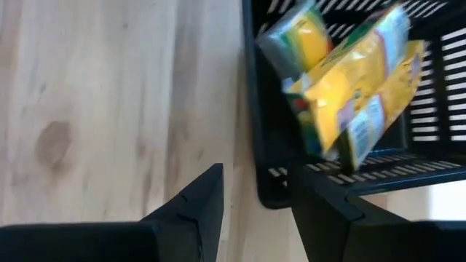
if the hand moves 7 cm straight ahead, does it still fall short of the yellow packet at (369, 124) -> No
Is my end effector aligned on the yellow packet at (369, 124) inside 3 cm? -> No
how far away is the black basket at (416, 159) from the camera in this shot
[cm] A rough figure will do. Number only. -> 16
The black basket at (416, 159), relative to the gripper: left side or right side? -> right
